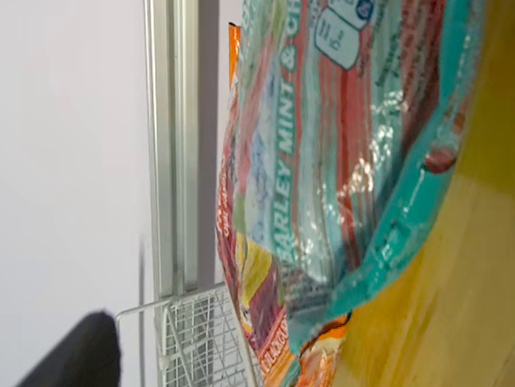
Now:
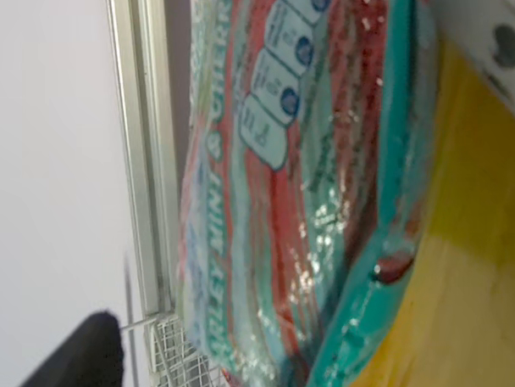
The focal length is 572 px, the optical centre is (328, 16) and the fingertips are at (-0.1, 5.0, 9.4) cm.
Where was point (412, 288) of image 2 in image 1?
[451, 195]
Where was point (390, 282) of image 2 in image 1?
[438, 172]
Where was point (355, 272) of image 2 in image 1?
[409, 162]
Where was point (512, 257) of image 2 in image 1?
out of view
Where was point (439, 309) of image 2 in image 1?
[465, 240]
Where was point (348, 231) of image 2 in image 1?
[406, 122]
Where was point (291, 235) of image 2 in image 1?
[357, 126]
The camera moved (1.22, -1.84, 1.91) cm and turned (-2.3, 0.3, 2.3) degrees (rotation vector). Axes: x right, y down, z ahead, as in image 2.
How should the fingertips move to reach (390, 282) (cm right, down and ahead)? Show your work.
In image 1: (438, 172)
Lens distortion: small
Corrected for the turn = (438, 172) rotated by (2.3, -0.3, -2.3) degrees = (439, 143)
Shift in y = 143 - 282 = -139 px
Pixels from centre = 143 - 16 = 127 px
Depth = (focal length × move down - pixels from centre × move ahead) / shift = (572 × (-1.84) - 127 × 1.91) / (-139) = (-1052.48 - 242.57) / (-139) = -1295.05 / (-139) = 9.3 cm
Right of the camera ≈ 1.0 cm
Down from the camera ≈ 4.0 cm
From the fingertips = (right, down, depth) - fingertips = (1.0, 4.0, 9.3) - (-0.1, 5.0, 9.4) = (1.1, -1.0, -0.1) cm
Would closing now pinch that exact spot? yes
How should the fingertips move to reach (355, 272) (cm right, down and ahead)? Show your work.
In image 1: (409, 162)
Lens distortion: small
Corrected for the turn = (409, 162) rotated by (2.3, -0.3, -2.3) degrees = (410, 134)
Shift in y = 134 - 272 = -138 px
Pixels from centre = 134 - 16 = 118 px
Depth = (focal length × move down - pixels from centre × move ahead) / shift = (572 × (-1.84) - 118 × 1.91) / (-138) = (-1052.48 - 225.38) / (-138) = -1277.86 / (-138) = 9.3 cm
Right of the camera ≈ 0.4 cm
Down from the camera ≈ 3.9 cm
From the fingertips = (right, down, depth) - fingertips = (0.4, 3.9, 9.3) - (-0.1, 5.0, 9.4) = (0.5, -1.1, -0.1) cm
Would closing now pinch that exact spot? maybe
